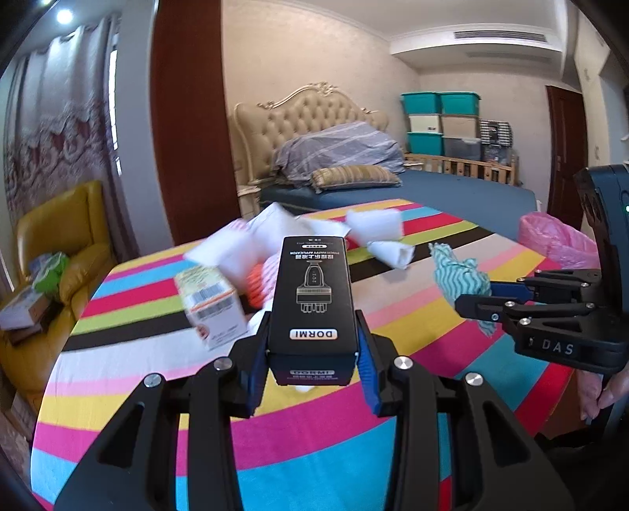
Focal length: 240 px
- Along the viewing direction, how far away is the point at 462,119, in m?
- 2.365 m
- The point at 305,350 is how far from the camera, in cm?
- 9.5 cm
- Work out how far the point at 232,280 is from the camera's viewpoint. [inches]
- 10.4 in
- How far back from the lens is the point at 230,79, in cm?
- 159.3 cm
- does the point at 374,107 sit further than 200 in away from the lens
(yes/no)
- No
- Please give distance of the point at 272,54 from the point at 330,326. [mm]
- 2610 mm
